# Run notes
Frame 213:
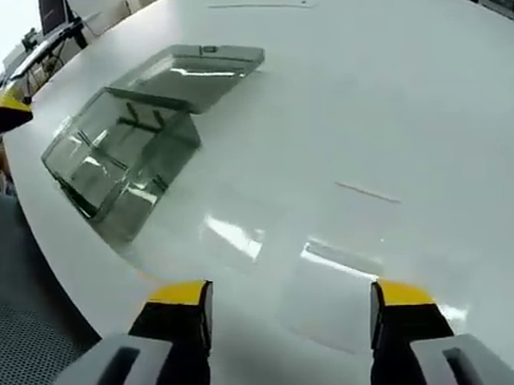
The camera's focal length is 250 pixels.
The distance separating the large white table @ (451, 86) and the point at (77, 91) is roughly 632 millimetres.
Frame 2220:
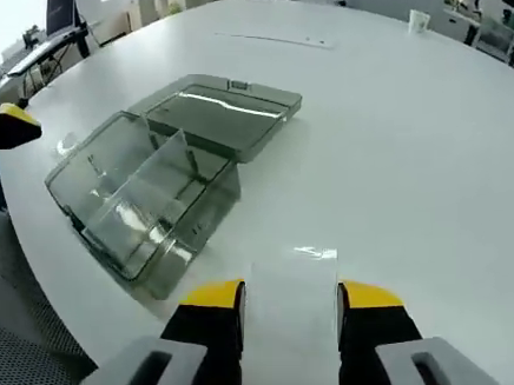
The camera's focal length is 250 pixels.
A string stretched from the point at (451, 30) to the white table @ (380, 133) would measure 2663 millimetres.
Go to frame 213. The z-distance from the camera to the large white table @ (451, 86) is 207 millimetres.
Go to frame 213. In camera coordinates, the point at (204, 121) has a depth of 237 millimetres.
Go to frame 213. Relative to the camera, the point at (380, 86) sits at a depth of 222 millimetres.
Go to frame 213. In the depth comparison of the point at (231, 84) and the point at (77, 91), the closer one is the point at (231, 84).
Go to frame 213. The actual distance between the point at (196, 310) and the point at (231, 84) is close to 197 millimetres.
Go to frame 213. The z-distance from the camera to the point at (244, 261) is 157 millimetres.
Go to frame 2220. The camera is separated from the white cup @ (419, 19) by 505 millimetres.
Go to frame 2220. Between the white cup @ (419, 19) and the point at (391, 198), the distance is 730 millimetres.
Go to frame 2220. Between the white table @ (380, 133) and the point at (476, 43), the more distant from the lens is the point at (476, 43).
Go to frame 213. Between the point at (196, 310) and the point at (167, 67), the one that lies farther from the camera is the point at (167, 67).
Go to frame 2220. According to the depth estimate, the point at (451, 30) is 1486 millimetres from the camera.
